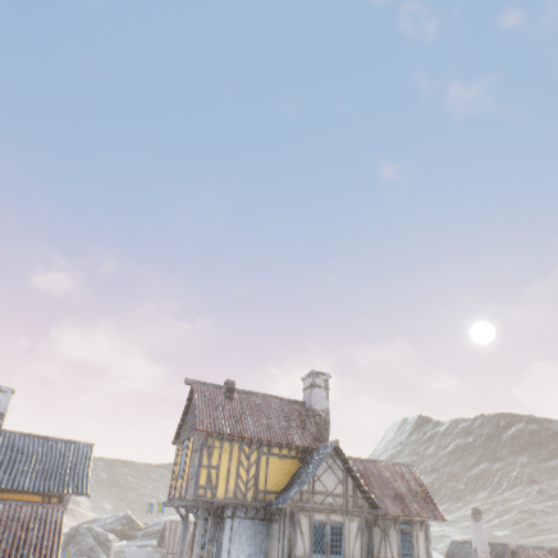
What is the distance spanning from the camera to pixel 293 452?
20301mm

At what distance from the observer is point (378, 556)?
1850 centimetres

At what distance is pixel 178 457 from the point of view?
20.6m

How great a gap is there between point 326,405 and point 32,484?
53.8ft

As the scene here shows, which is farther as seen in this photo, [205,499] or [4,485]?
[4,485]

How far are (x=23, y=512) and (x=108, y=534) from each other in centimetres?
4456

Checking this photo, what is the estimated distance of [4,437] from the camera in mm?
22094

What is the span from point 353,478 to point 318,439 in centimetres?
307

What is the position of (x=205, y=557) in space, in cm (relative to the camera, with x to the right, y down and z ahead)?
(-350, 1345, 1806)

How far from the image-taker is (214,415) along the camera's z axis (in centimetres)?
1990

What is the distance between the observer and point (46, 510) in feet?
57.9

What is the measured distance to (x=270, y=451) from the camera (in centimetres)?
1976

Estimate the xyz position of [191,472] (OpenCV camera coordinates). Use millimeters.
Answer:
(-3986, 9063, 17760)

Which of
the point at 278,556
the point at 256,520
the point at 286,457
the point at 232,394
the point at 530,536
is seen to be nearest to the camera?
the point at 278,556

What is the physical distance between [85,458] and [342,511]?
51.0 ft

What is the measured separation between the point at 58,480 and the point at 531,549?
2808cm

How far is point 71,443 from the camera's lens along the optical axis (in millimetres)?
23924

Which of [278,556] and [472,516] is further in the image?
[472,516]

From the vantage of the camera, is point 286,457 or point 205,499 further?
point 286,457

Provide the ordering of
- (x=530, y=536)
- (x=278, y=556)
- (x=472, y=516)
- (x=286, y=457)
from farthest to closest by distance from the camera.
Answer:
(x=530, y=536), (x=472, y=516), (x=286, y=457), (x=278, y=556)

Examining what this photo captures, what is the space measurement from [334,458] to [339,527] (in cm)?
302

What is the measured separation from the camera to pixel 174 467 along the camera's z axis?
20590 mm

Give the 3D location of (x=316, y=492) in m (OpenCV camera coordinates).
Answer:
(1.76, 10.12, 17.92)
